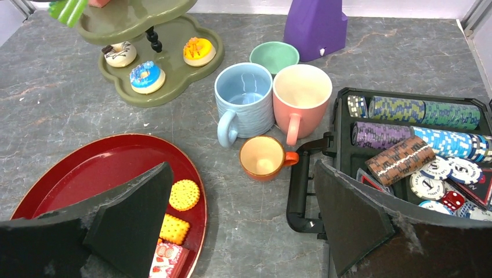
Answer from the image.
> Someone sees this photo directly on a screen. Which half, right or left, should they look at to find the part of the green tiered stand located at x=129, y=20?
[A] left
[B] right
A
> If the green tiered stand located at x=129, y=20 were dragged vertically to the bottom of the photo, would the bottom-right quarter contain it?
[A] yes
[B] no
B
